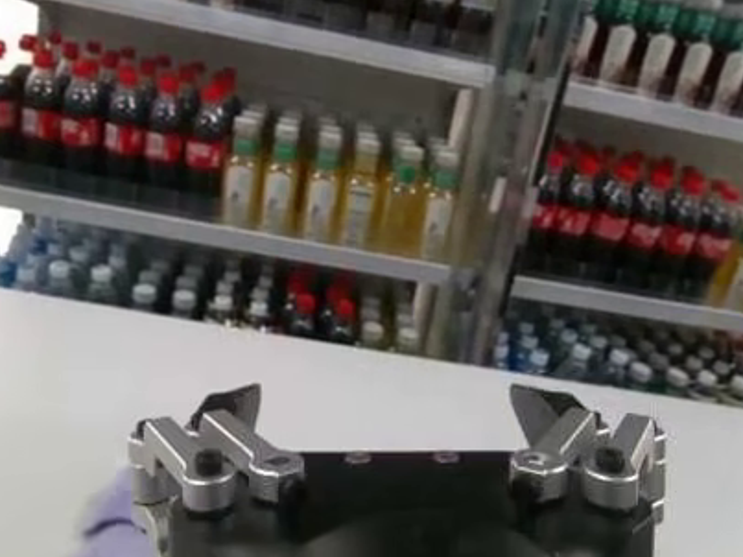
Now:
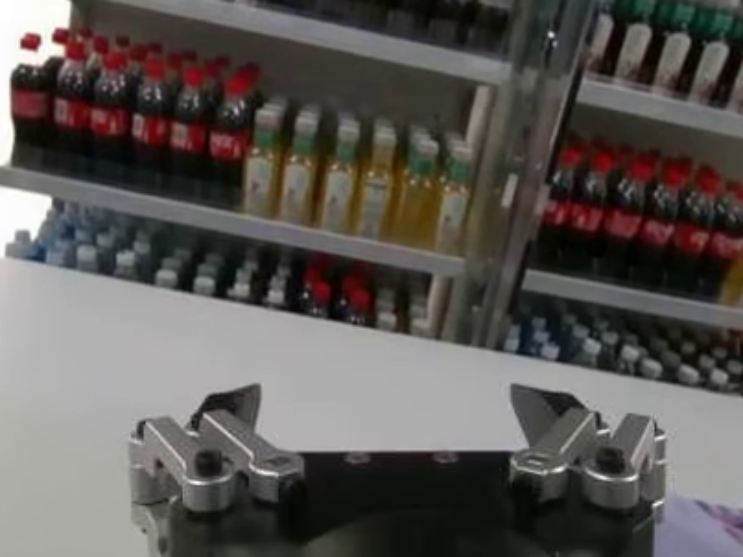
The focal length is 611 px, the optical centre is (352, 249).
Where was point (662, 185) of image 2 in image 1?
[648, 187]
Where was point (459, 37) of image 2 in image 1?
[442, 41]
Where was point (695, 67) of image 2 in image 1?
[679, 68]
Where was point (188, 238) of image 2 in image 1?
[166, 251]
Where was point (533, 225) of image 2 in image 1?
[521, 230]
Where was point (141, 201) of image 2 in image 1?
[115, 214]
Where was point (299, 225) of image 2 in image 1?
[281, 236]
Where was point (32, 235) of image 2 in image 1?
[1, 250]
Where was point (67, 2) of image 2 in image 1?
[34, 7]
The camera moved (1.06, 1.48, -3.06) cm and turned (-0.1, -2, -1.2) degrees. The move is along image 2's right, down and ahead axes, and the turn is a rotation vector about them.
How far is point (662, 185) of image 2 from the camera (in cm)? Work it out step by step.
Same point in image 1: (648, 187)
Lens distortion: small
Without the rotation = (648, 187) rotated by (0.1, 2, 1.2) degrees = (676, 191)
Disparity in x = 676 - 662 = 14 px
Pixels from centre = 676 - 352 = 324 px
Depth = (focal length * move right - pixels from centre * move ahead) / disparity = (611 * 1.06 - 324 * (-3.06)) / 14 = (647.66 - (-991.44)) / 14 = 1639.1 / 14 = 117.1 cm
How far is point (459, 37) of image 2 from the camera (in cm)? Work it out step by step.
Same point in image 1: (442, 41)
Lens distortion: small
Without the rotation = (442, 41) rotated by (0.1, 2, 1.2) degrees = (468, 41)
Disparity in x = 468 - 459 = 9 px, too small to triangulate
Depth ≈ 110.0 cm
